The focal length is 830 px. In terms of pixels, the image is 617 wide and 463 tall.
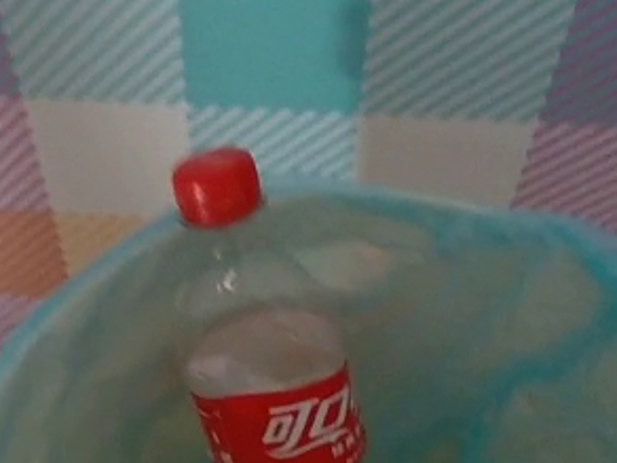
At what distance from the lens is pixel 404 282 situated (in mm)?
323

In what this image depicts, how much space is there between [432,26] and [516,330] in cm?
14.6

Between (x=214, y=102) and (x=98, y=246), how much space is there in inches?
5.65

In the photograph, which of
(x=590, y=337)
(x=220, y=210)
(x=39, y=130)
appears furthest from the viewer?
(x=39, y=130)

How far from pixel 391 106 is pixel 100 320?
197 mm

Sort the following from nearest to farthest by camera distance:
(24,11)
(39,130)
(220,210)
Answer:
(220,210) → (24,11) → (39,130)

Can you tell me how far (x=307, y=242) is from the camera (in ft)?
1.03

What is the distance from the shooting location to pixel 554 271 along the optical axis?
0.30 metres

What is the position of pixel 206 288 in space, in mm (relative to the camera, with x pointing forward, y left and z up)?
(307, 38, -21)

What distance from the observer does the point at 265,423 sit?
0.30 metres

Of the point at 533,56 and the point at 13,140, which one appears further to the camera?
the point at 13,140

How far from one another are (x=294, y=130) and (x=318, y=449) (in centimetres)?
17.9

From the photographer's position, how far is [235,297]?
308 mm

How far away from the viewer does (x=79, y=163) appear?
17.91 inches

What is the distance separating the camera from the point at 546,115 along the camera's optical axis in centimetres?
41.8

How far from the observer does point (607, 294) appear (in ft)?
0.97

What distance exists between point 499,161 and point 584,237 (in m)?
0.15

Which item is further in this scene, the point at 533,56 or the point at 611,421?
the point at 533,56

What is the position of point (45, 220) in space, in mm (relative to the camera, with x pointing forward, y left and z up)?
(492, 160, 6)

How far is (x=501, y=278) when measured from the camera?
0.31 m

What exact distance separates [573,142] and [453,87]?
0.07 m

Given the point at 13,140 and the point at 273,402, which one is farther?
the point at 13,140

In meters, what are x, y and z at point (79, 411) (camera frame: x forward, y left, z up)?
(0.294, 0.083, -0.065)
